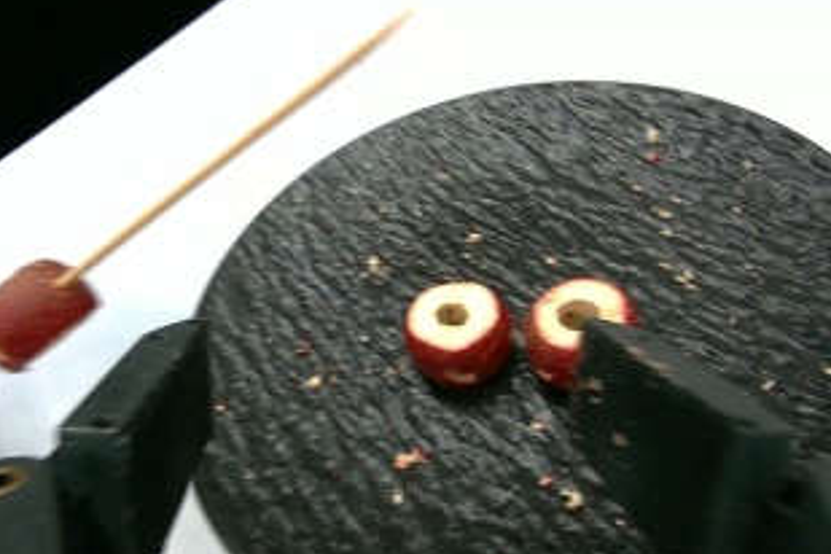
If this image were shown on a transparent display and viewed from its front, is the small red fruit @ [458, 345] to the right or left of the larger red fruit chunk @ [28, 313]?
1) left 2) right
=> 2
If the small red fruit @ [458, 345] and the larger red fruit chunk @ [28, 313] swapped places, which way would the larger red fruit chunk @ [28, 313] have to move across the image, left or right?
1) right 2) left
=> 1
